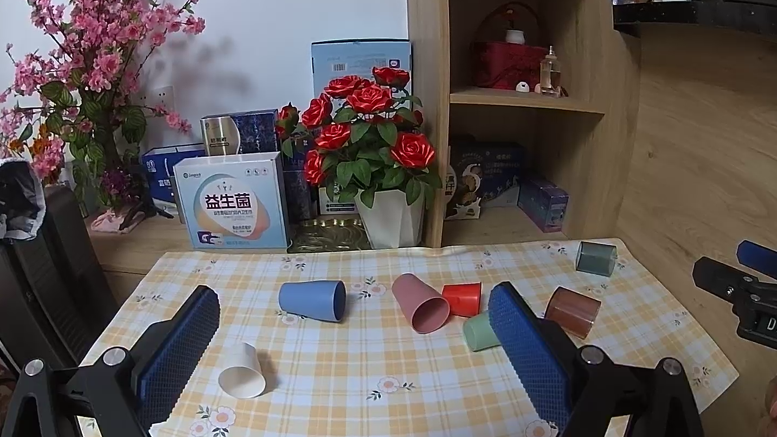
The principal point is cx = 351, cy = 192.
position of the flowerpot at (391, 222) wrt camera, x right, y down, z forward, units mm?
[87, 71, 728]
